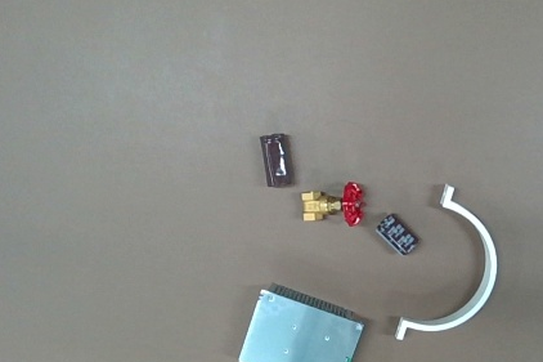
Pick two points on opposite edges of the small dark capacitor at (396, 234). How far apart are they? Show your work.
Actual size ≈ 5.2 cm
Opposite edges: (382, 219), (412, 251)
Size in the image = √((412 − 382)² + (251 − 219)²) = 44 px
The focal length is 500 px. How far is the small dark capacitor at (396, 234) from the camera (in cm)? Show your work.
Distance from the camera = focal length × actual size / size in the image = 500 × 5.2 / 44 = 59.1 cm
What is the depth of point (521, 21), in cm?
58.7
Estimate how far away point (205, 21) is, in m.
0.60
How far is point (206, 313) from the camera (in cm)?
64.4
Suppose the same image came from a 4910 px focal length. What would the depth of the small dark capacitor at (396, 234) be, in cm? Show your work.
Distance from the camera = focal length × actual size / size in the image = 4910 × 5.2 / 44 = 580.3 cm
